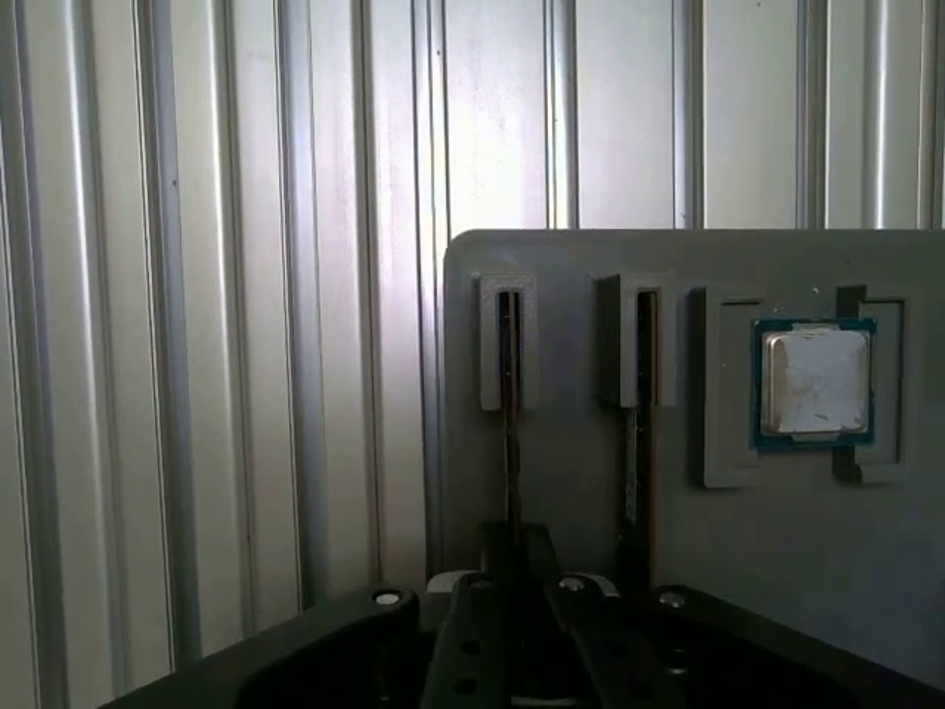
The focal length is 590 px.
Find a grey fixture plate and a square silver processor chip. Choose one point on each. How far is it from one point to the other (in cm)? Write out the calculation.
Grey fixture plate: pixel (821, 539), depth ≈ 17.8 cm
Square silver processor chip: pixel (815, 365), depth ≈ 16.2 cm
Offset in the image plane ≈ 5.5 cm
Depth offset = 17.8 - 16.2 = 1.6 cm
Distance = √(offset in the image plane² + depth offset²) = √(5.5² + 1.6²) = 5.7 cm
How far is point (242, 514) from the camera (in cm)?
17.6
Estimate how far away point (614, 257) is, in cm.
16.8
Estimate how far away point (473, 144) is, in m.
0.173
